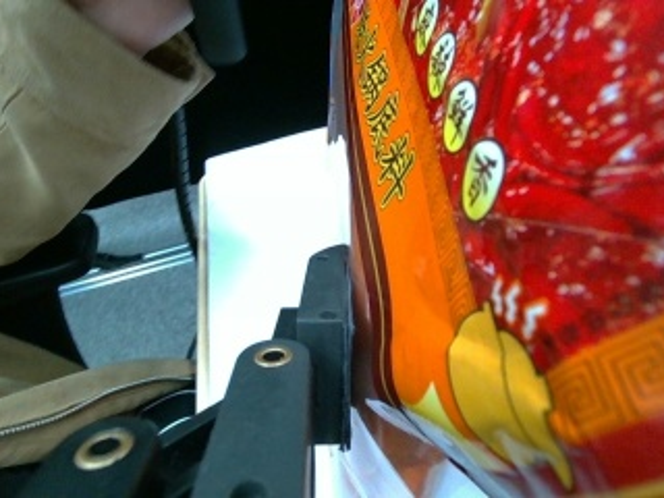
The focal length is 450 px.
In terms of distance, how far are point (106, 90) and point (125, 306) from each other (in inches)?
45.67

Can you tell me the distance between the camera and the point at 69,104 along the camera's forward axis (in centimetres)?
28.5

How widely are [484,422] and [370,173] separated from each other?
5.4 cm

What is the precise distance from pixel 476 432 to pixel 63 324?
0.504m

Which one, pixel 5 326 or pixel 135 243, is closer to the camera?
pixel 5 326

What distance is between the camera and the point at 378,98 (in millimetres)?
99

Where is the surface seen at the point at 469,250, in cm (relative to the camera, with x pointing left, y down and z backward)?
(-2.1, 0.0, -6.9)

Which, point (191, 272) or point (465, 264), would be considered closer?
point (465, 264)

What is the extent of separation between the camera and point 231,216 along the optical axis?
41.5 cm

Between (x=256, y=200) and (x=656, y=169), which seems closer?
(x=656, y=169)

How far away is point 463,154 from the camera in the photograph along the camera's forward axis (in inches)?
2.84

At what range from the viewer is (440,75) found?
0.265ft

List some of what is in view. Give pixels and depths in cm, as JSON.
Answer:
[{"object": "tan sleeve", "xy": [32, 133], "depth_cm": 29.8}]

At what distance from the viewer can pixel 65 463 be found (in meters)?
0.063

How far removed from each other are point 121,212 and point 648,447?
1.778m

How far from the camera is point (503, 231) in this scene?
63mm

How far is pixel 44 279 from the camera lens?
0.388 metres

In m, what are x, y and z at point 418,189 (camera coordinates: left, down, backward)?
(-0.016, -0.011, -0.082)
